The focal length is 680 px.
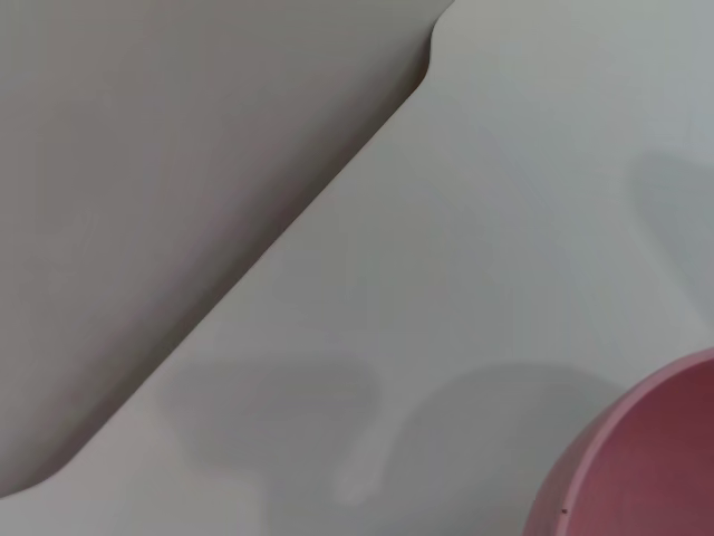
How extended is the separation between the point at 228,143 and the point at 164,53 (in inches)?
2.72

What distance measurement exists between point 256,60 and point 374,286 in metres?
0.128

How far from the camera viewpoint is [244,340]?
1.164 ft

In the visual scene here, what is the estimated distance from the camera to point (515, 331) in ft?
1.118

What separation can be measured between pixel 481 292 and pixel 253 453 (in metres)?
0.140

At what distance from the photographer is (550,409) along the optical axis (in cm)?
32.0

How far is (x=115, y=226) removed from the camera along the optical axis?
0.313 m

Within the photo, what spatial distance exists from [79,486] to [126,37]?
0.208 metres

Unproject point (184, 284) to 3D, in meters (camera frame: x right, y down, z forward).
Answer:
(-0.092, 0.007, 0.378)

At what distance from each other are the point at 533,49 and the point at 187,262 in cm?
25.0

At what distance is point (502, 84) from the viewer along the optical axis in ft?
1.372

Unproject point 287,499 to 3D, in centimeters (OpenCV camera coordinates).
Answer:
(-2.9, 10.5, 31.3)

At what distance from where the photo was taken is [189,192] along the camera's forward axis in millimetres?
341

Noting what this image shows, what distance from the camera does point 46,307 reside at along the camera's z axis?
305mm

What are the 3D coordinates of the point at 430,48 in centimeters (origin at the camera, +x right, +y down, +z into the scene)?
(5.4, -15.1, 46.3)

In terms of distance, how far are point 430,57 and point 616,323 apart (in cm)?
20.7

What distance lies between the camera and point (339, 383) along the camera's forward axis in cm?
33.7

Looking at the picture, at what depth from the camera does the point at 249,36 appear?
1.044 feet
